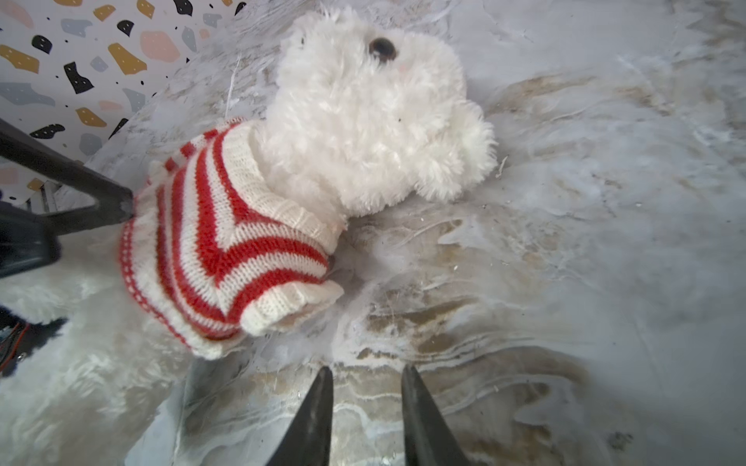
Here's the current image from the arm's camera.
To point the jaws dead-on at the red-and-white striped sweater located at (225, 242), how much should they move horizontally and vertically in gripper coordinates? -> left 6.1 cm, then up 3.1 cm
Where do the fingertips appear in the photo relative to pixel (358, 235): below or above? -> below
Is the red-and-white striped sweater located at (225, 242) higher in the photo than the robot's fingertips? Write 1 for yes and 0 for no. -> 1
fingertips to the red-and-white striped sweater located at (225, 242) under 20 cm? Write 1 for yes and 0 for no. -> 1
